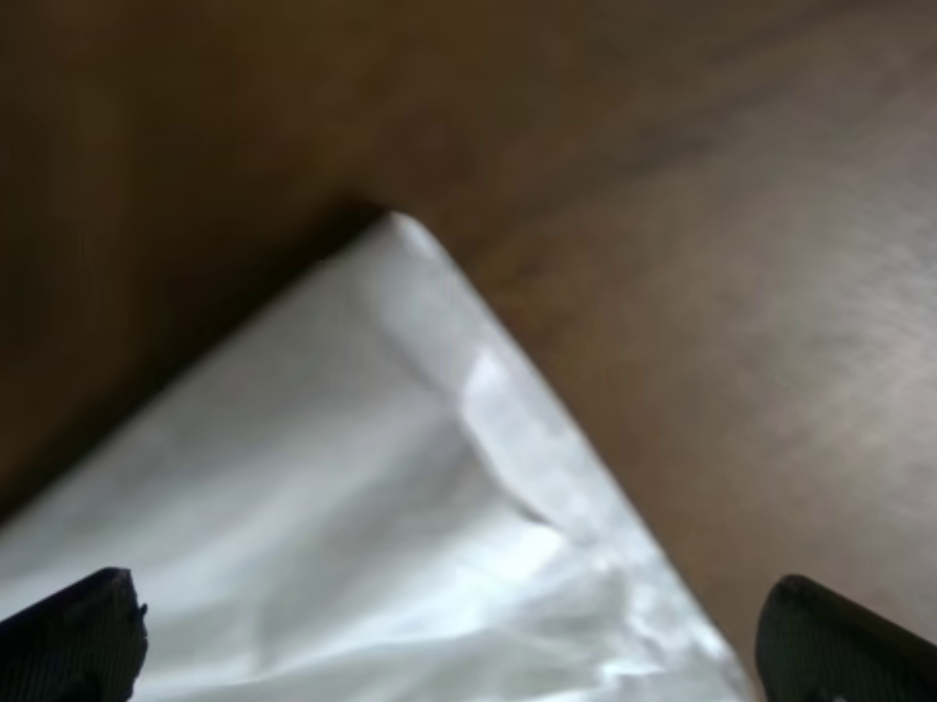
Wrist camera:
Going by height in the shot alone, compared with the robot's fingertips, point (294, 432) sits higher.
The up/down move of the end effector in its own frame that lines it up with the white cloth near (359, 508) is 0.03 m down.
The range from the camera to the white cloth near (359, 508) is 0.17 m.
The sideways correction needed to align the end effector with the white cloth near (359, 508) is 0.02 m left.
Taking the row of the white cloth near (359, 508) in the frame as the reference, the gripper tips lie below it.
